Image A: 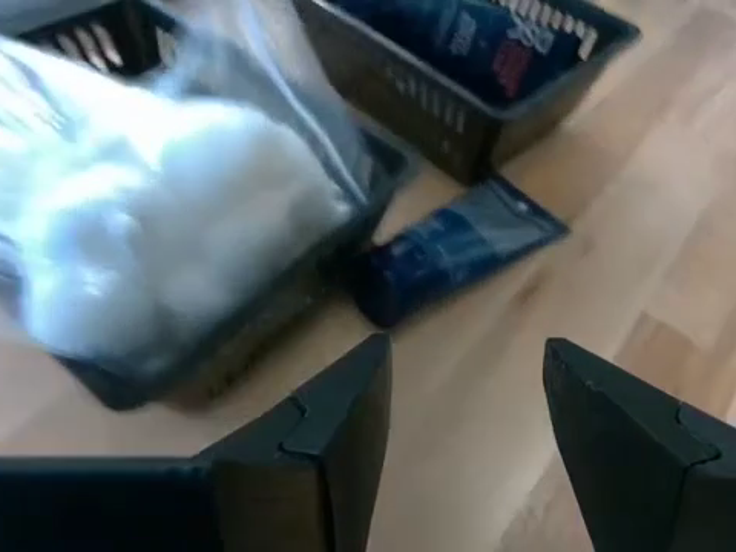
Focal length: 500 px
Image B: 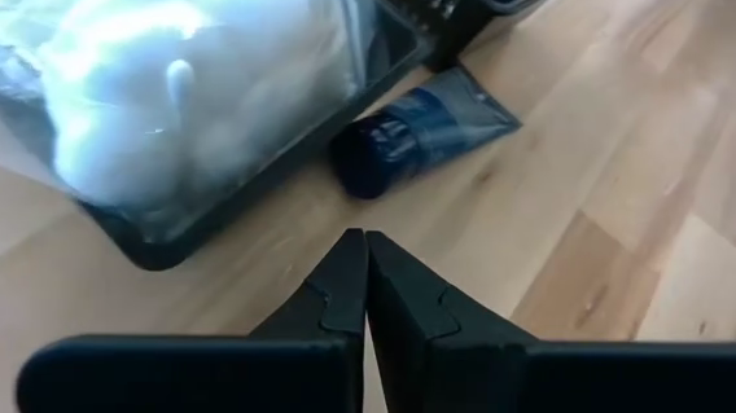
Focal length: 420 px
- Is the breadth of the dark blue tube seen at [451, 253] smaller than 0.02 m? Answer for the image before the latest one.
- No
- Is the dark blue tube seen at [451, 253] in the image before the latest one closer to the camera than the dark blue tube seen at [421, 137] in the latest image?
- No
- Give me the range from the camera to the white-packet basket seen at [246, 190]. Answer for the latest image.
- 0.10 m
